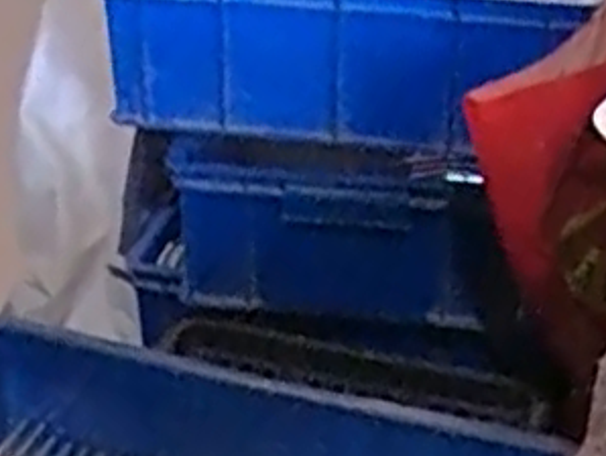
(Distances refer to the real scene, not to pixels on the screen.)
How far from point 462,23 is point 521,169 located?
17.5 centimetres

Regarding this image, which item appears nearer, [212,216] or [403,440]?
[403,440]

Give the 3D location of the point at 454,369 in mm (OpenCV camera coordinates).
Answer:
(132, 123, 1034)

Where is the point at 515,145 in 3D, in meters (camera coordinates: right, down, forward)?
(0.141, -0.055, 0.784)

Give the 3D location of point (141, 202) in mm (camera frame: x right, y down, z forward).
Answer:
(-169, -27, 1241)

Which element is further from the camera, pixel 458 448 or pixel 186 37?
pixel 186 37

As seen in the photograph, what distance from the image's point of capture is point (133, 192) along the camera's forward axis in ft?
4.103

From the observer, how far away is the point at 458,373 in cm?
103.0

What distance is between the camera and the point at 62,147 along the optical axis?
1.396 metres

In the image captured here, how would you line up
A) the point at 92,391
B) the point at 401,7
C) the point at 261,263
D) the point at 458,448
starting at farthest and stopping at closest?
the point at 261,263
the point at 401,7
the point at 92,391
the point at 458,448

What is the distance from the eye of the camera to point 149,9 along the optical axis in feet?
3.207

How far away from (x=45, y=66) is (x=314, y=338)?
554mm

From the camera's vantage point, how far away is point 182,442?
80.3cm

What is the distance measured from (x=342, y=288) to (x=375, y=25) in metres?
0.235

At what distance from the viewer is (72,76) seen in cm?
141.8

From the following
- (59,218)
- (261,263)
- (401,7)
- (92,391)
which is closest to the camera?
(92,391)

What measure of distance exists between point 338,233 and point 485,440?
1.096 ft

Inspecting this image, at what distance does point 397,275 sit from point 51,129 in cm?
56.0

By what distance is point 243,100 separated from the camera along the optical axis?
991 mm

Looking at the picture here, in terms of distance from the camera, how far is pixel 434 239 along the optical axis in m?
1.012

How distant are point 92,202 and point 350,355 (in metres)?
0.466

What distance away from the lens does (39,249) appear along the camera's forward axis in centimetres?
139.2

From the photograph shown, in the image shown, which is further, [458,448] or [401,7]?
[401,7]
